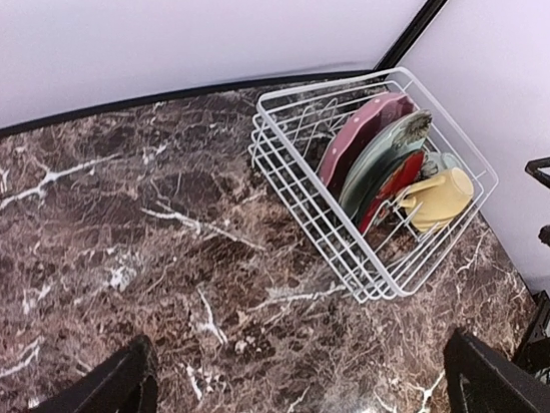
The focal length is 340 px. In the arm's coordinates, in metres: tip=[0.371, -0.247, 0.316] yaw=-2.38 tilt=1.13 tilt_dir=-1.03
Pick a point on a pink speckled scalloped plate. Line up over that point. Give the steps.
Pink speckled scalloped plate: pixel (384, 109)
Where the gripper would land: (182, 383)
Error right in the image ~ 0.174 m
Error up in the image ~ 0.310 m
Image right, in the arm's axes = (cos(yaw), sin(yaw)) = (cos(-2.38), sin(-2.38)) = (-0.724, -0.690)
Image up, in the arm's axes = (-sin(yaw), cos(yaw)) = (0.690, -0.724)
Move = error right * image right + error up * image up = 0.174 * (-0.724, -0.690) + 0.310 * (0.690, -0.724) = (0.088, -0.344) m
Goal = tip + move = (0.371, -0.247) + (0.088, -0.344) = (0.459, -0.591) m
Length of the move = sqrt(0.088**2 + (-0.344)**2) = 0.355 m
Already lined up (within 0.02 m)? 0.355 >= 0.02, so no
